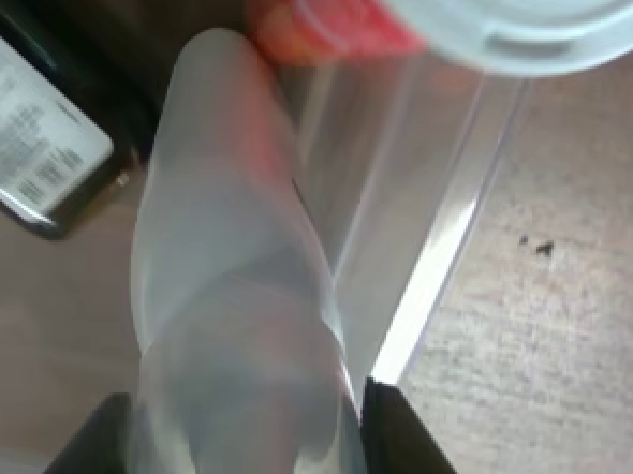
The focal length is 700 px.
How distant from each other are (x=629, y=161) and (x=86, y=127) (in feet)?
0.537

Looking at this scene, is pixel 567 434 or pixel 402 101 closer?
pixel 402 101

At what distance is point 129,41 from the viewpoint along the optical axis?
0.627 feet

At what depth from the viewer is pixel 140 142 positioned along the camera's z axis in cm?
17.1

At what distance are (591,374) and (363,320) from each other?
85 millimetres

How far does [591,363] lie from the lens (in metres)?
0.265

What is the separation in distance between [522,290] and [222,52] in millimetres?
132

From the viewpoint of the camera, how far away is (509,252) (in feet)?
0.783

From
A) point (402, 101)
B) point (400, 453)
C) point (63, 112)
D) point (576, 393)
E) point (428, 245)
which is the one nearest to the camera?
point (400, 453)

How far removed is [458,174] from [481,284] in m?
0.042

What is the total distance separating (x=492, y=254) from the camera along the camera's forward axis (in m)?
0.239

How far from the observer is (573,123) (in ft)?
0.716

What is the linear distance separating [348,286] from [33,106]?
12.2 centimetres

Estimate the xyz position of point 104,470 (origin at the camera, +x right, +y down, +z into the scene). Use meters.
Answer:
(-0.023, 0.025, 0.075)

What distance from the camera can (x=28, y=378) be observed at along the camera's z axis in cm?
24.7

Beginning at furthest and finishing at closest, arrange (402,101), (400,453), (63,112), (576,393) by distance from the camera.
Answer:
(576,393), (402,101), (63,112), (400,453)

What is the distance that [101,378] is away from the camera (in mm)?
250

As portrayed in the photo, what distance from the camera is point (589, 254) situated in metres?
0.242

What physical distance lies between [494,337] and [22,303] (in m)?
0.164

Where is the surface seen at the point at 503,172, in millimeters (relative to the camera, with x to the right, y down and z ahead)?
(57, -20, 224)

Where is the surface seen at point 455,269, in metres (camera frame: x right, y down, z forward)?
(0.045, 0.010, 0.240)

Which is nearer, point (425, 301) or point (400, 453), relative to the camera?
point (400, 453)

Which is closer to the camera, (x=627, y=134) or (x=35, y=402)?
(x=627, y=134)
